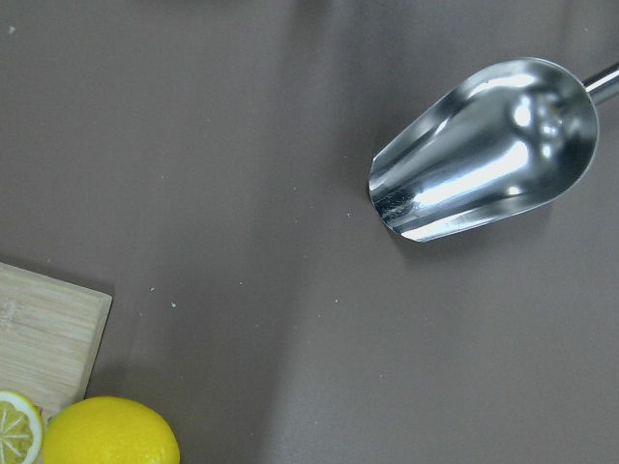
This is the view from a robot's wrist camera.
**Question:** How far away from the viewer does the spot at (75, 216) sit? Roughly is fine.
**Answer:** 13 in

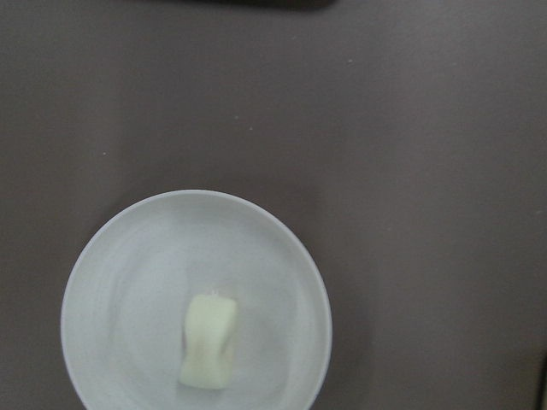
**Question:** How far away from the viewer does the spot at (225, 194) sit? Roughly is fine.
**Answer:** 11 in

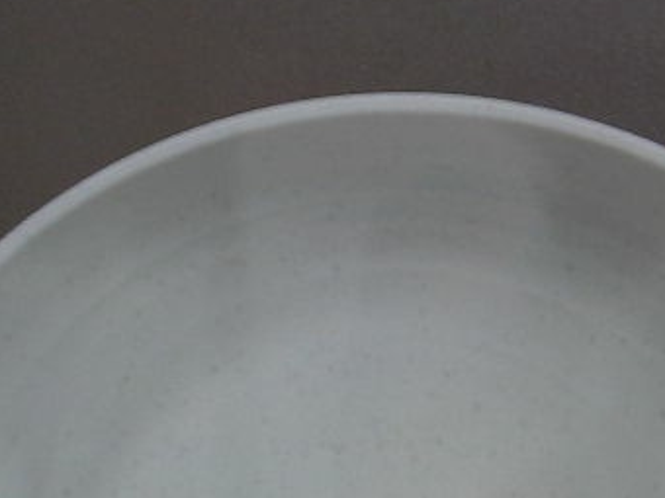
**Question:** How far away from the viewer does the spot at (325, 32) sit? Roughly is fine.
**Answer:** 7 in

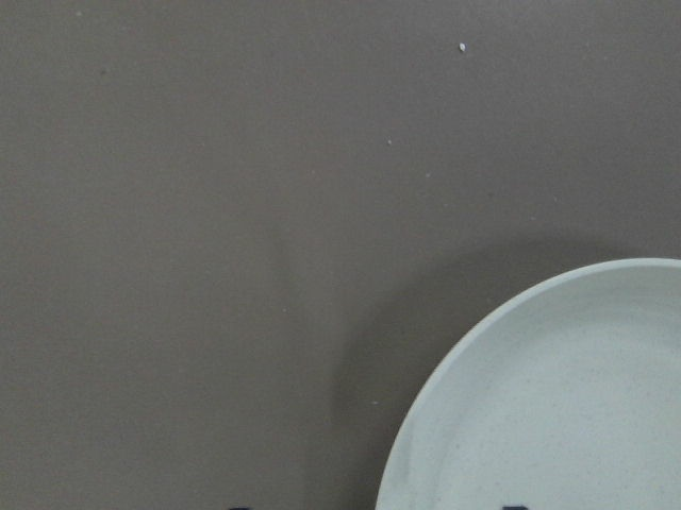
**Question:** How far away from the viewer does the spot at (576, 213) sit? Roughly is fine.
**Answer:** 8 in

